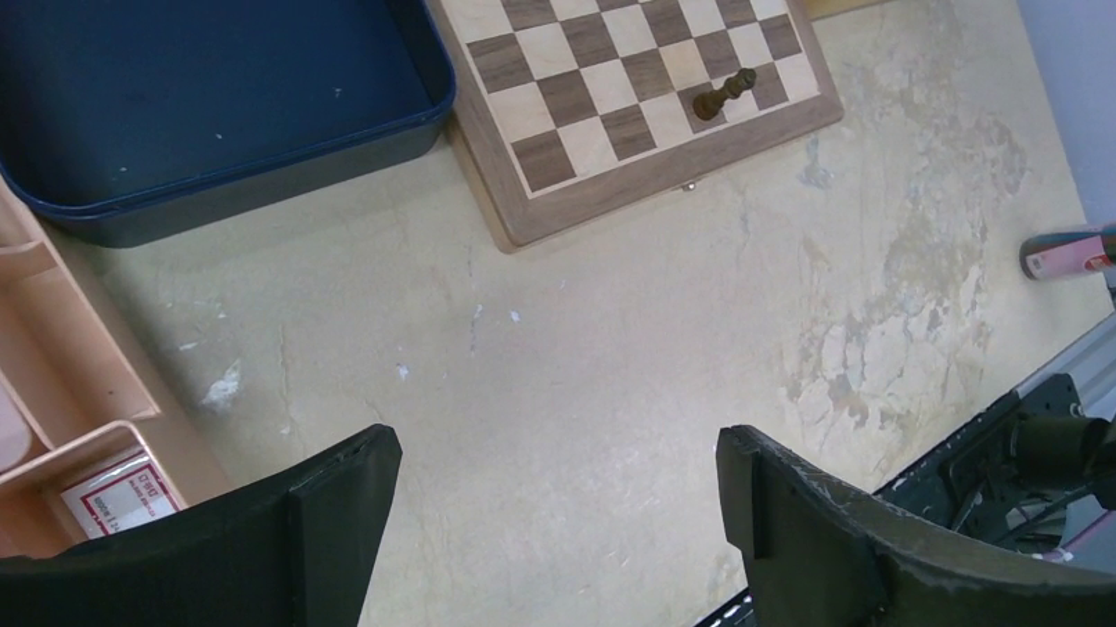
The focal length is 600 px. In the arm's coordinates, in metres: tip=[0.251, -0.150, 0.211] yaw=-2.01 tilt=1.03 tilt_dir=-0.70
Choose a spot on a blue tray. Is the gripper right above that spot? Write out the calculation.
Blue tray: at (193, 110)
Where the gripper would land: (433, 429)
Error right in the picture: about -0.125 m
Error up in the picture: about 0.157 m
Picture right, in the arm's axes = (cos(yaw), sin(yaw)) = (cos(-2.01), sin(-2.01)) = (-0.425, -0.905)
Picture up, in the arm's axes = (-sin(yaw), cos(yaw)) = (0.905, -0.425)
Move = error right * picture right + error up * picture up = -0.125 * (-0.425, -0.905) + 0.157 * (0.905, -0.425) = (0.195, 0.046) m
New position = tip + move = (0.251, -0.150) + (0.195, 0.046) = (0.446, -0.104) m
Length of the move = sqrt(0.195^2 + 0.046^2) = 0.200 m
Lined up (within 0.02 m)? 0.200 >= 0.02, so no
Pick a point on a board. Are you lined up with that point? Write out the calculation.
Board: at (580, 137)
Where the gripper would land: (433, 429)
Error right in the picture: about 0.073 m
Error up in the picture: about 0.172 m
Picture right, in the arm's axes = (cos(yaw), sin(yaw)) = (cos(-2.01), sin(-2.01)) = (-0.425, -0.905)
Picture up, in the arm's axes = (-sin(yaw), cos(yaw)) = (0.905, -0.425)
Move = error right * picture right + error up * picture up = 0.073 * (-0.425, -0.905) + 0.172 * (0.905, -0.425) = (0.125, -0.139) m
New position = tip + move = (0.251, -0.150) + (0.125, -0.139) = (0.376, -0.289) m
Length of the move = sqrt(0.125^2 + (-0.139)^2) = 0.187 m
Lined up (within 0.02 m)? 0.187 >= 0.02, so no
